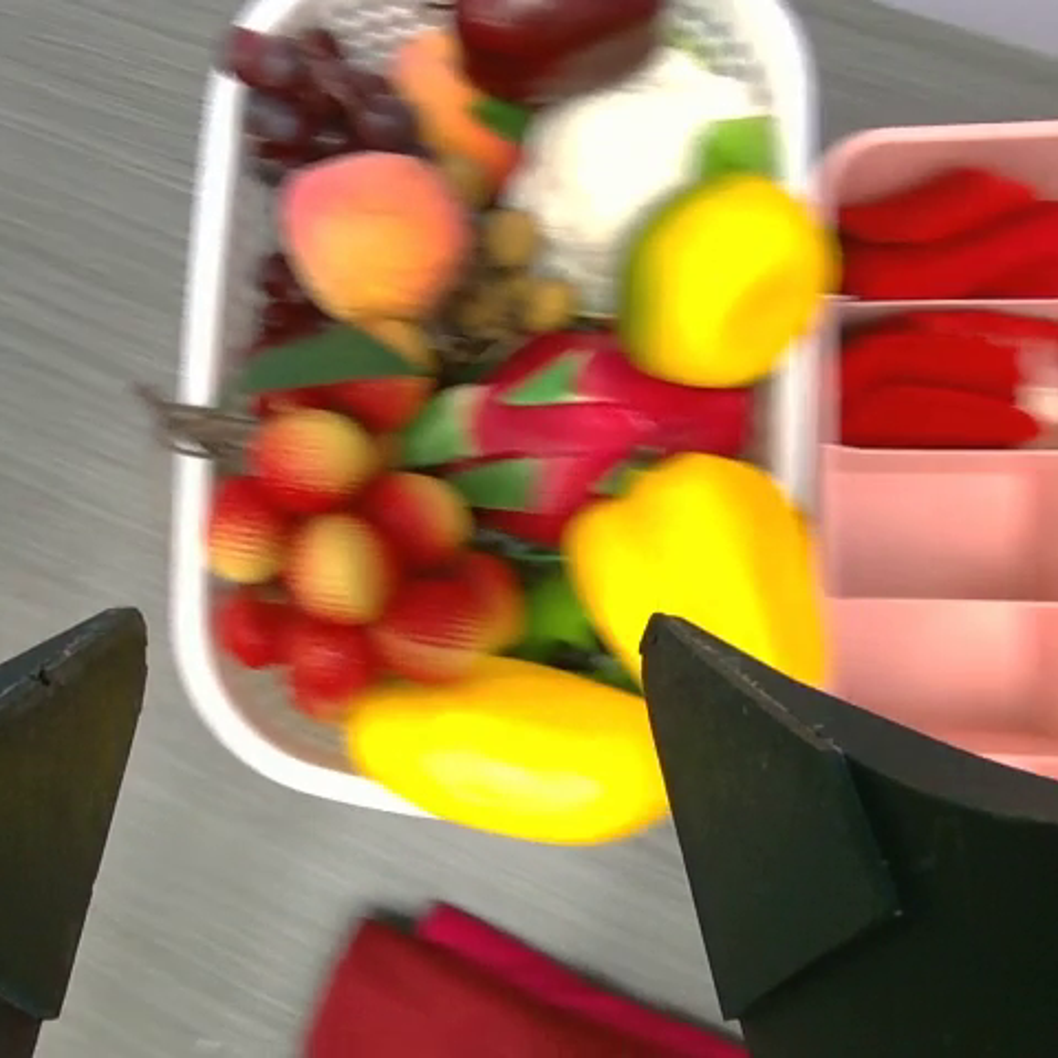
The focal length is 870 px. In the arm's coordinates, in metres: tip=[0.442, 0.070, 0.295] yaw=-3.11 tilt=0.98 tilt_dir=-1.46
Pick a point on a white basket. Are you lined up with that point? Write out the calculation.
White basket: at (750, 38)
Where the gripper would land if lowered straight down: (444, 624)
Error right in the picture ~ 0.120 m
Error up in the picture ~ 0.233 m
Picture right, in the arm's axes = (cos(yaw), sin(yaw)) = (cos(-3.11), sin(-3.11)) = (-1.000, -0.032)
Picture up, in the arm's axes = (-sin(yaw), cos(yaw)) = (0.032, -1.000)
Move = error right * picture right + error up * picture up = 0.120 * (-1.000, -0.032) + 0.233 * (0.032, -1.000) = (-0.113, -0.237) m
New position = tip + move = (0.442, 0.070) + (-0.113, -0.237) = (0.329, -0.167) m
Distance to move = sqrt((-0.113)**2 + (-0.237)**2) = 0.263 m
Lined up (within 0.02 m)? 0.263 >= 0.02, so no
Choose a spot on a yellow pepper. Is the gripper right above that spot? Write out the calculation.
Yellow pepper: at (702, 541)
Where the gripper would land if lowered straight down: (444, 624)
Error right in the picture ~ 0.083 m
Error up in the picture ~ 0.026 m
Picture right, in the arm's axes = (cos(yaw), sin(yaw)) = (cos(-3.11), sin(-3.11)) = (-1.000, -0.032)
Picture up, in the arm's axes = (-sin(yaw), cos(yaw)) = (0.032, -1.000)
Move = error right * picture right + error up * picture up = 0.083 * (-1.000, -0.032) + 0.026 * (0.032, -1.000) = (-0.082, -0.029) m
New position = tip + move = (0.442, 0.070) + (-0.082, -0.029) = (0.360, 0.041) m
Distance to move = sqrt((-0.082)**2 + (-0.029)**2) = 0.087 m
Lined up (within 0.02 m)? 0.087 >= 0.02, so no
